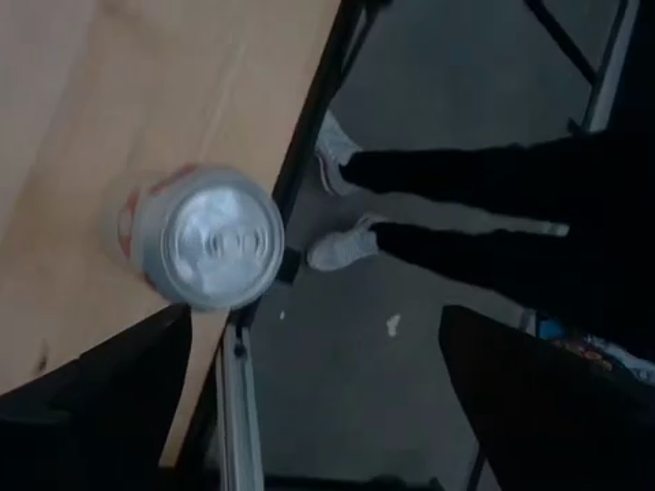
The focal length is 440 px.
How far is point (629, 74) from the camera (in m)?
2.141
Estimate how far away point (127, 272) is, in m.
0.282
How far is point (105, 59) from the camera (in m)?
0.262
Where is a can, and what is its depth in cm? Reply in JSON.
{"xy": [191, 227], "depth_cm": 17.6}
